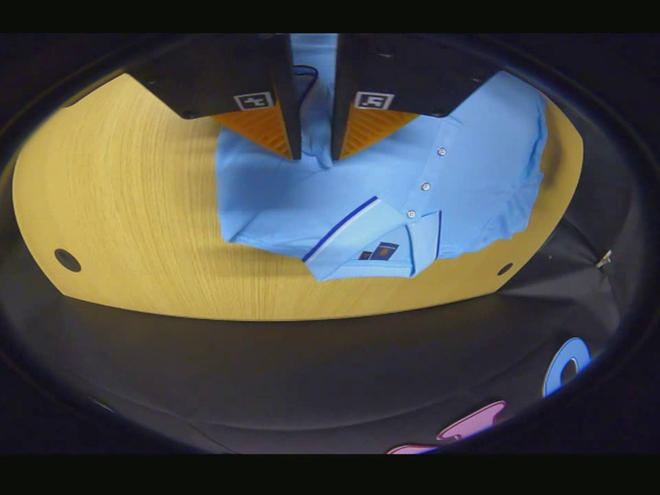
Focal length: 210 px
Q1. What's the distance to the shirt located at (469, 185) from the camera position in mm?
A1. 190 mm

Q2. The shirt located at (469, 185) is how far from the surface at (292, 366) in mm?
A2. 347 mm

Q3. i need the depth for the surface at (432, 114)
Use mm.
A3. 66 mm

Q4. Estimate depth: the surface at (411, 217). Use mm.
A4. 203 mm

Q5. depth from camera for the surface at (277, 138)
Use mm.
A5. 105 mm

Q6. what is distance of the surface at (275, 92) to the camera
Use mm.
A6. 56 mm

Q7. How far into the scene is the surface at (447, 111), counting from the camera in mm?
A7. 59 mm

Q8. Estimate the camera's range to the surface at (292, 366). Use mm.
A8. 237 mm

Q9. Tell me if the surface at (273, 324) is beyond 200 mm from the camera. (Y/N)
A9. Y

